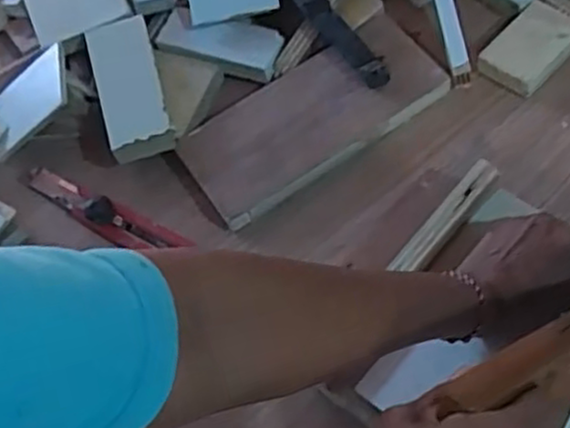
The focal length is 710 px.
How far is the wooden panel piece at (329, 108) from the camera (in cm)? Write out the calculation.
Endpoints: (201, 193), (423, 50)
Physical size ≈ 21.2 cm
Size in pixels = sqrt((423 - 201)^2 + (193 - 50)^2) = 264 px
Depth = focal length * physical size / size in pixels = 710 * 21.2 / 264 = 57.0 cm
